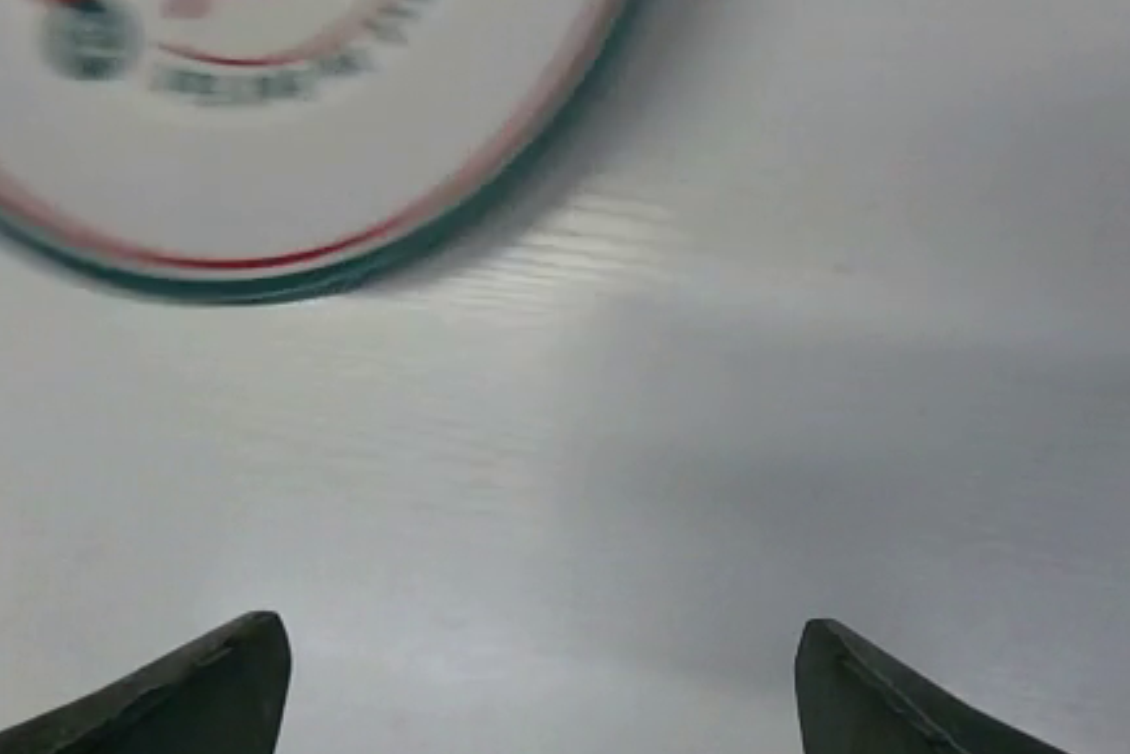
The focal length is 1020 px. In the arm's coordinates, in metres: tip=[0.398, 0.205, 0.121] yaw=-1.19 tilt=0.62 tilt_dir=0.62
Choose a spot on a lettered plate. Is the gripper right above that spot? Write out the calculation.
Lettered plate: pixel (198, 94)
Where the gripper would land: (615, 483)
Gap right in the image: about -0.093 m
Gap up in the image: about 0.091 m
Image right, in the arm's axes = (cos(yaw), sin(yaw)) = (cos(-1.19), sin(-1.19)) = (0.372, -0.928)
Image up, in the arm's axes = (-sin(yaw), cos(yaw)) = (0.928, 0.372)
Move = gap right * image right + gap up * image up = -0.093 * (0.372, -0.928) + 0.091 * (0.928, 0.372) = (0.050, 0.120) m
New position = tip + move = (0.398, 0.205) + (0.050, 0.120) = (0.448, 0.325) m
Distance to move = sqrt(0.050^2 + 0.120^2) = 0.130 m
Lined up (within 0.02 m)? 0.130 >= 0.02, so no
